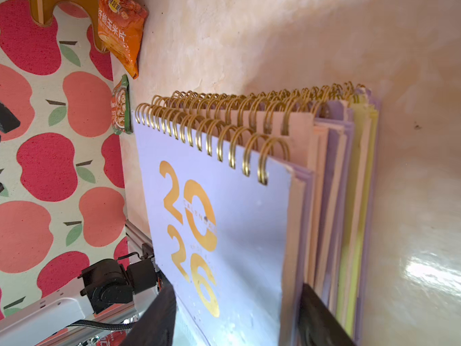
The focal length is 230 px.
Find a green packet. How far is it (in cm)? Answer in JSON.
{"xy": [120, 104], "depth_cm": 60.6}
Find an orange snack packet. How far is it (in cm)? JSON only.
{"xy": [122, 15], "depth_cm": 43.4}
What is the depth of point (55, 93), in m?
0.673
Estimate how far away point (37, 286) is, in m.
0.674
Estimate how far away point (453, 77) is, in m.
0.125
